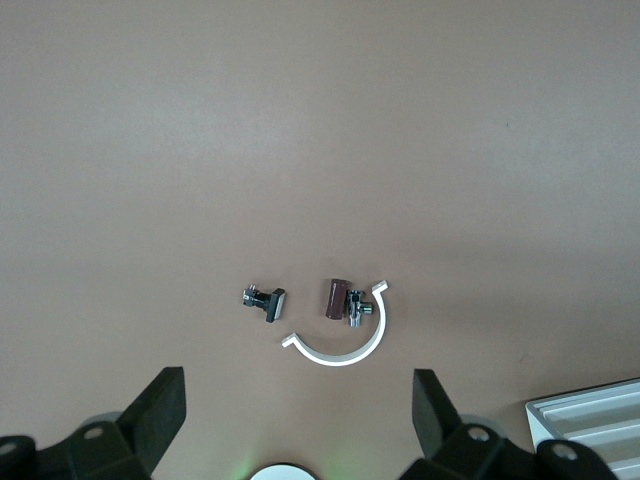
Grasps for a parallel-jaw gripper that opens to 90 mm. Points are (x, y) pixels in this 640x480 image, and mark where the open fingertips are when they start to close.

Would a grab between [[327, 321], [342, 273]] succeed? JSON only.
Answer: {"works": true}

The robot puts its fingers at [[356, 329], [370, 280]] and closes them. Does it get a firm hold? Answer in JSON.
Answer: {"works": false, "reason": "blocked"}

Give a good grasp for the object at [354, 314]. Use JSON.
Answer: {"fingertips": [[324, 288], [365, 321]]}

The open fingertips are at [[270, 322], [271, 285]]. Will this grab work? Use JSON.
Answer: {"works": true}

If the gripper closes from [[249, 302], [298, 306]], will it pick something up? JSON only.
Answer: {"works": false, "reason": "finger_hits_object"}

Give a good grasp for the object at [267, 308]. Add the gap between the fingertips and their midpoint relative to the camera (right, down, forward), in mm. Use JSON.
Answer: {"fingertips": [[270, 325], [272, 282]], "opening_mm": 75, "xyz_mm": [-86, 99, 641]}

